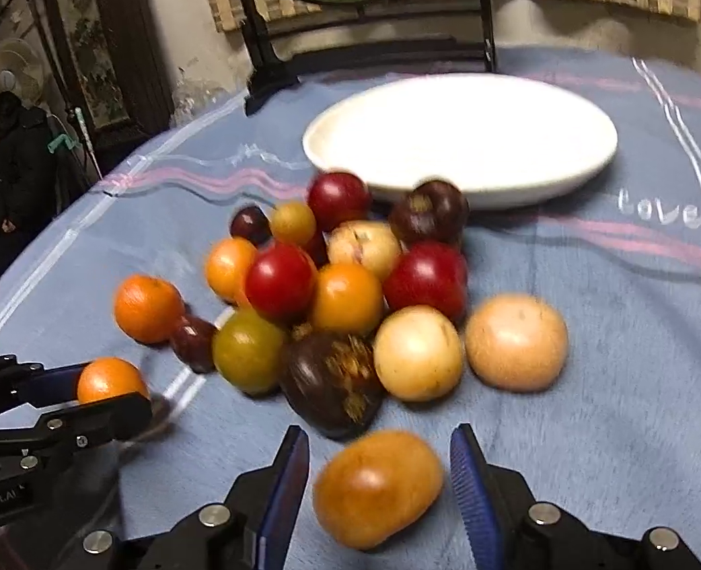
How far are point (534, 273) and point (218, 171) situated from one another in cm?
32.9

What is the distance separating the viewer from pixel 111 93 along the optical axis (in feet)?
4.592

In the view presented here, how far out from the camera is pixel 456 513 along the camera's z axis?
0.418 ft

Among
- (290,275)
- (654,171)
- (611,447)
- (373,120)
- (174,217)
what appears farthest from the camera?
(373,120)

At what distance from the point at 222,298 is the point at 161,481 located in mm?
118

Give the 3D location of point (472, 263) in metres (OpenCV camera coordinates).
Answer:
(0.068, -0.013, 0.225)

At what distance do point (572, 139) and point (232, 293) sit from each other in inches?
11.48

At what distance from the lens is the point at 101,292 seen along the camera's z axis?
0.983ft

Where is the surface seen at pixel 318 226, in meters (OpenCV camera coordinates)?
(-0.019, -0.034, 0.238)

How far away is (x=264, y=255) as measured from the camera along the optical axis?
18.0 centimetres

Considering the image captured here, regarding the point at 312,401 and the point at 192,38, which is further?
the point at 192,38

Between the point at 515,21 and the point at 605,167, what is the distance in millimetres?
929

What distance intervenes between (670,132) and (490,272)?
0.289 m

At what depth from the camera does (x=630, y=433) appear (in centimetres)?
13.1

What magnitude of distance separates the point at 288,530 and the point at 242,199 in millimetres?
294

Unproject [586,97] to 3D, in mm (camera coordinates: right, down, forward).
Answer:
(258, -221, 377)

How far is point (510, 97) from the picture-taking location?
365 mm

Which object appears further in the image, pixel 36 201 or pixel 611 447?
pixel 36 201

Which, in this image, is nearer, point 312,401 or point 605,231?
point 312,401

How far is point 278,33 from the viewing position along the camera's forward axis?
543mm

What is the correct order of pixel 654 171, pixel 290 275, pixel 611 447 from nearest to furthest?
1. pixel 611 447
2. pixel 290 275
3. pixel 654 171

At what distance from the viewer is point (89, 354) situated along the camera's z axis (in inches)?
9.63

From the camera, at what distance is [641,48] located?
76.5cm
